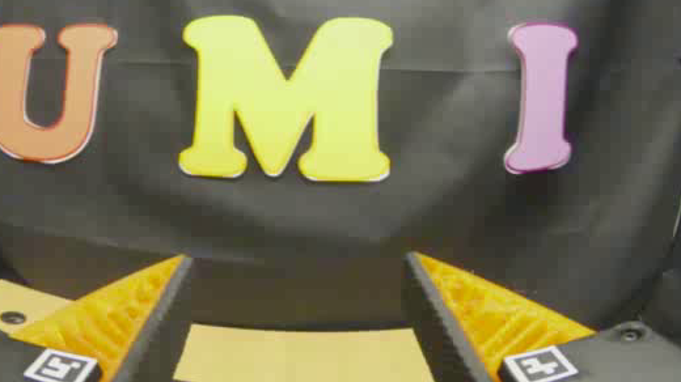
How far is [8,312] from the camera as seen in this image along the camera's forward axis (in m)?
0.599

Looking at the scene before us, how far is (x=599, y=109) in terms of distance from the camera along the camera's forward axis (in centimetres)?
74.3

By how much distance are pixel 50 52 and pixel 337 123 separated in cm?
53.8

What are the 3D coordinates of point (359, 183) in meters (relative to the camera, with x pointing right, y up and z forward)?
(0.032, 0.012, 0.698)

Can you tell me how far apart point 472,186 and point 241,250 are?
16.38 inches

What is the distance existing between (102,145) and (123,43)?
20.9 cm

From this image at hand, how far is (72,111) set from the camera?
0.617 metres

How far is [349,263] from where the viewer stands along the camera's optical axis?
0.728 meters

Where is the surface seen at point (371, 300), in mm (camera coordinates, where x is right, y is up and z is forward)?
(60, -236, 767)

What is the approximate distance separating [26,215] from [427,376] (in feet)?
2.530

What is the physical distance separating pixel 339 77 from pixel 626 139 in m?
0.647

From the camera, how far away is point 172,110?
64.7cm

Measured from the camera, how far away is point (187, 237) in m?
0.686

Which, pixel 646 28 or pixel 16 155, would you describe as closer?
pixel 16 155

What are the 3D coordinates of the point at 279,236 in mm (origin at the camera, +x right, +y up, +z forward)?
(-99, -88, 697)

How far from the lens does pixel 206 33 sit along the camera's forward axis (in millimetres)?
629

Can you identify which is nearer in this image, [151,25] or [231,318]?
[151,25]

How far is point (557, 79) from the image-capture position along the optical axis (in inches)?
27.82

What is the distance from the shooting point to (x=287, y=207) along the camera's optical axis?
27.15 inches

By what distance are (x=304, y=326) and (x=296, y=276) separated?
0.137 metres
